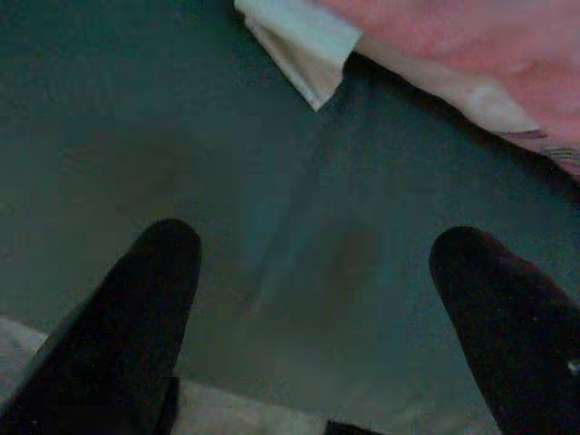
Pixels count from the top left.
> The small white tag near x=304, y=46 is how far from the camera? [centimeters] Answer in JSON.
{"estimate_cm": 12.8}
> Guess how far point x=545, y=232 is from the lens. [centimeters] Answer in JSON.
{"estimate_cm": 17.4}
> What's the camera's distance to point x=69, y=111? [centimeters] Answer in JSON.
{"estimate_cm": 12.8}
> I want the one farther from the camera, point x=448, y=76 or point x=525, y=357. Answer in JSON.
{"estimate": "point x=448, y=76"}
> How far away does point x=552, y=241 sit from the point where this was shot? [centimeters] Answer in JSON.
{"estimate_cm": 17.5}
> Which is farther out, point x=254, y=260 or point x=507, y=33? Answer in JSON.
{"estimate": "point x=254, y=260"}
